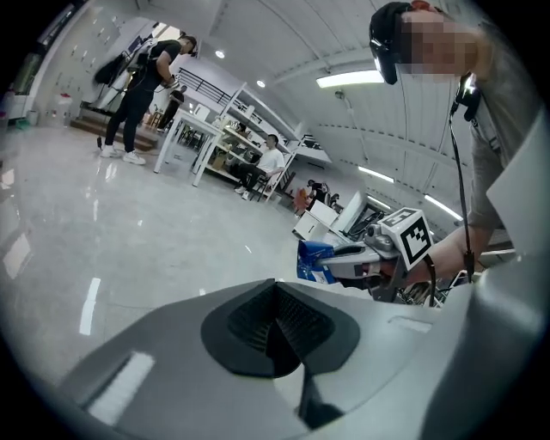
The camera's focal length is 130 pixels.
Question: Please compare the spot at pixel (362, 212) and the packet located at (312, 258) and say which is nearer to the camera.
Answer: The packet located at (312, 258), by the look of it.

Question: The spot at pixel (356, 152): how much farther than the spot at pixel (327, 252)?
Answer: Around 3.46 m, I think.

Question: I want the depth gap: how far behind the spot at pixel (167, 284) is the spot at pixel (217, 271)?
Answer: 0.21 m more distance.

Question: Need the camera-distance difference: the spot at pixel (197, 137) minus the spot at pixel (246, 159).
Answer: It's 0.91 m deeper.

